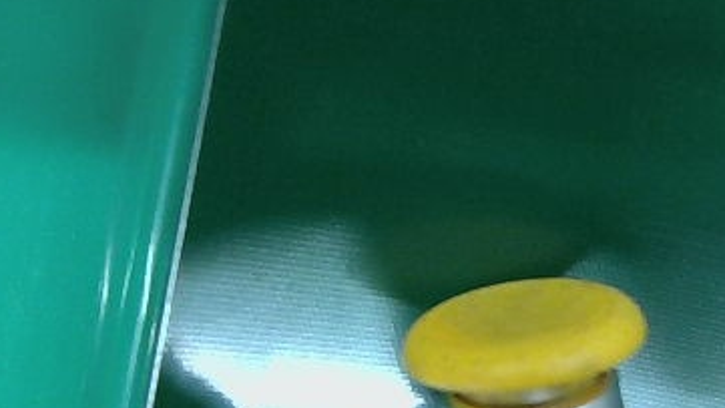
What's the overall length of the yellow-capped button at (x=501, y=342)? Answer in inches. 1.6
distance camera the yellow-capped button at (x=501, y=342)
Answer in inches. 5.9
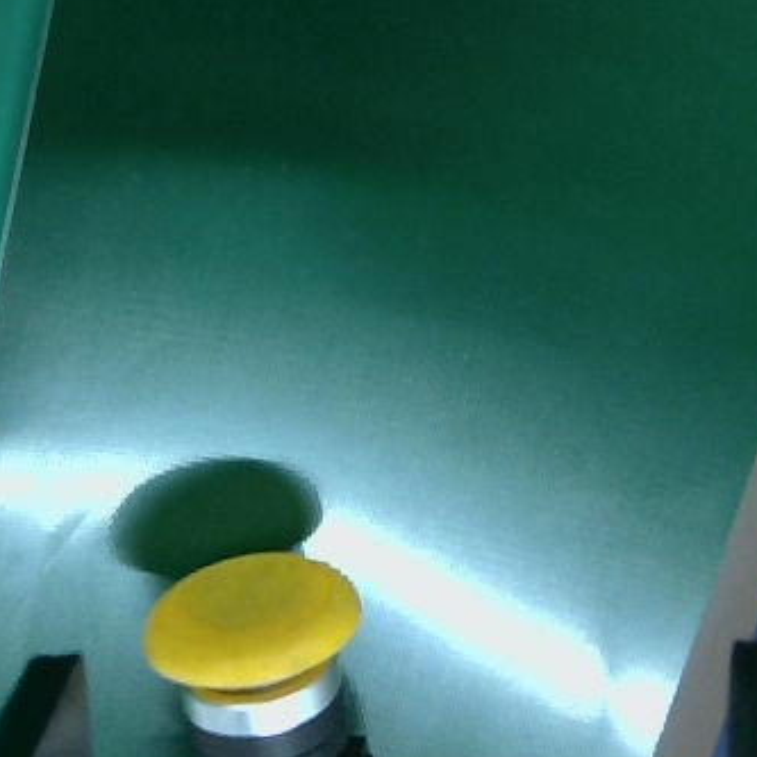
distance camera the yellow-capped button at (x=251, y=621)
Answer in inches. 7.3
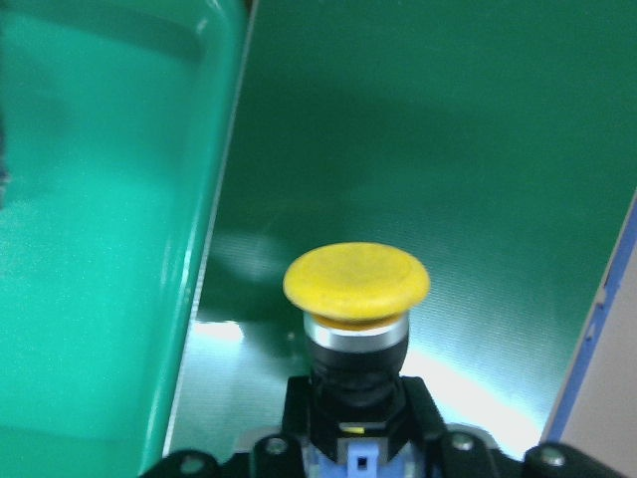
distance camera the yellow-capped button at (x=345, y=283)
Answer in inches. 4.9
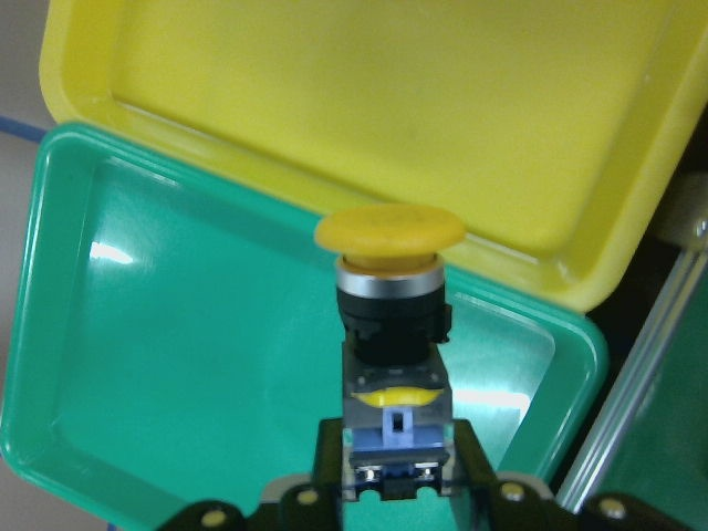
distance camera the yellow-capped button at (x=387, y=235)
Answer in inches. 4.9
